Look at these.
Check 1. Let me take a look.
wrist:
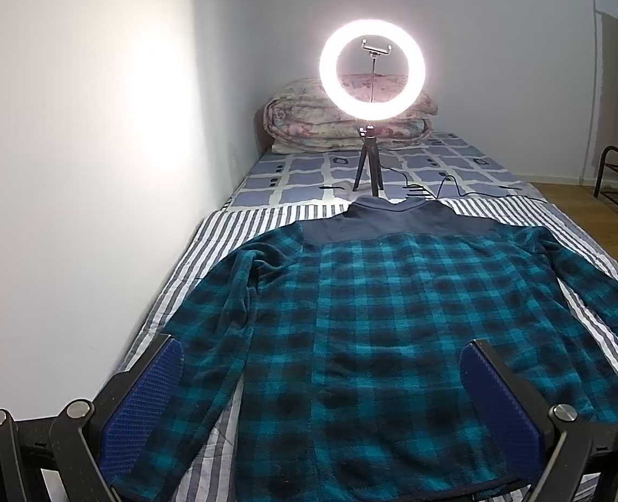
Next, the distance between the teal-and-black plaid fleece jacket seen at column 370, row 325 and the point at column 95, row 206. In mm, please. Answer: 455 mm
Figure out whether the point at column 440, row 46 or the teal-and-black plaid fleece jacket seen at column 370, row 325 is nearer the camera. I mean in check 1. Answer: The teal-and-black plaid fleece jacket seen at column 370, row 325.
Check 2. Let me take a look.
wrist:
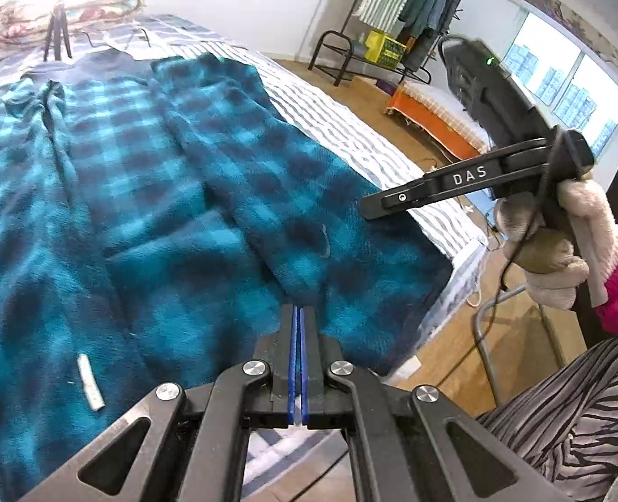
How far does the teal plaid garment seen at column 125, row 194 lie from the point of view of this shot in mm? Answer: Maybe 186 mm.
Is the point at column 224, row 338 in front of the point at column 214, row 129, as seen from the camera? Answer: Yes
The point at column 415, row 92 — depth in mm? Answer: About 1544 mm from the camera.
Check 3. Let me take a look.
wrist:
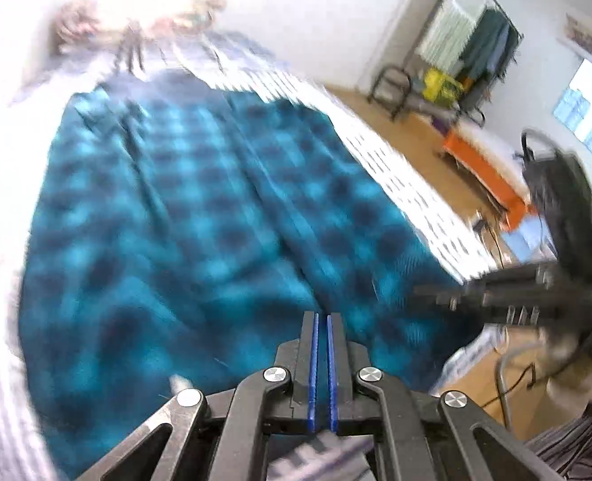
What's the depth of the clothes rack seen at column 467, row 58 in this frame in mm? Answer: I'd say 1737 mm.
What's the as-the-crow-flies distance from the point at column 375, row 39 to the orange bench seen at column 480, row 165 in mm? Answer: About 1462 mm.
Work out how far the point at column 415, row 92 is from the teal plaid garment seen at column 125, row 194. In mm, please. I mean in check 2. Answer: Roughly 1925 mm.
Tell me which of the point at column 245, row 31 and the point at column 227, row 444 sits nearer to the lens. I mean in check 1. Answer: It's the point at column 227, row 444.
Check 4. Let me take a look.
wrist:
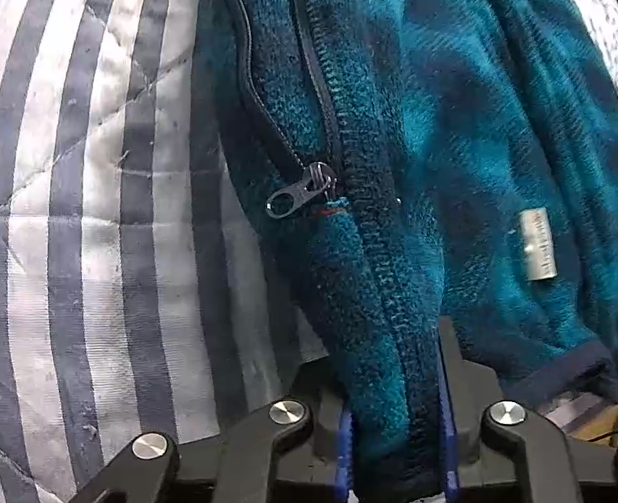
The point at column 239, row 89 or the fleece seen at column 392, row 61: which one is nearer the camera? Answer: The point at column 239, row 89.
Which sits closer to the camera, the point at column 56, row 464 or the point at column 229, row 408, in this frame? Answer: The point at column 56, row 464 is nearer.
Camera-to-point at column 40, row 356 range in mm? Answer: Estimated at 96 mm.
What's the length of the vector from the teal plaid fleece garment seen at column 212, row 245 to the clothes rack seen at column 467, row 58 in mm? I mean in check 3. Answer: Best guess: 2793 mm.
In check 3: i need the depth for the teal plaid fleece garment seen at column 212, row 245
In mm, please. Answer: Its depth is about 250 mm.
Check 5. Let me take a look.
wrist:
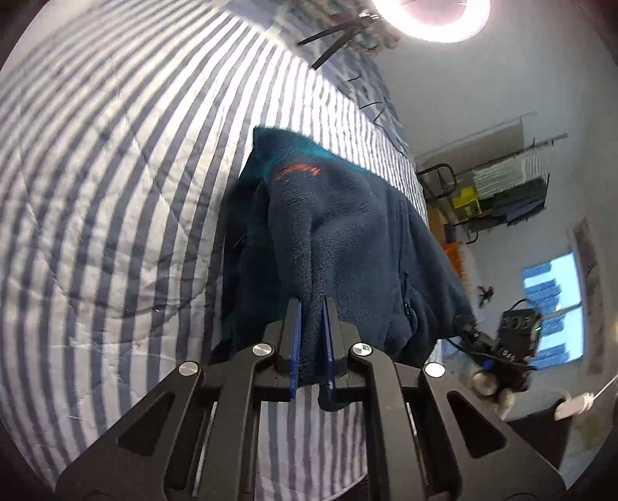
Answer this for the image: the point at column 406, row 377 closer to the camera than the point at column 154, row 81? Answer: Yes
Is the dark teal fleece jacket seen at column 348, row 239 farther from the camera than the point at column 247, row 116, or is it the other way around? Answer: the point at column 247, row 116
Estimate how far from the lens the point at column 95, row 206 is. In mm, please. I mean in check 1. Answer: Around 430 mm.
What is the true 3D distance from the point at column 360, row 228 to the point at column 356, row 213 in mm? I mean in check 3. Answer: About 21 mm.
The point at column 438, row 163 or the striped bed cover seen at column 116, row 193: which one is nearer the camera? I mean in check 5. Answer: Looks like the striped bed cover seen at column 116, row 193.
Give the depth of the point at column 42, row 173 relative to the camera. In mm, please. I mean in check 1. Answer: The point at column 42, row 173 sits about 314 mm away.
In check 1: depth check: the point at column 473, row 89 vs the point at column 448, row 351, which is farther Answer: The point at column 473, row 89 lies farther out.
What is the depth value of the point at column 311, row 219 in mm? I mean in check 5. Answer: Estimated at 127 mm.
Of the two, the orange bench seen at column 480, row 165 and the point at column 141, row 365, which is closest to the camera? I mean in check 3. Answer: The point at column 141, row 365.
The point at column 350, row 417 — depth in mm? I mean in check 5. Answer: The depth is 230 mm.
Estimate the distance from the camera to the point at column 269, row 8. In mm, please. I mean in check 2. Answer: Its depth is about 1499 mm.
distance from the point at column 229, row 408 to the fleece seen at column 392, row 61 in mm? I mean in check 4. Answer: The distance is about 117 mm.
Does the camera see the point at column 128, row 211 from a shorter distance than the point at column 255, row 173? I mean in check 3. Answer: Yes
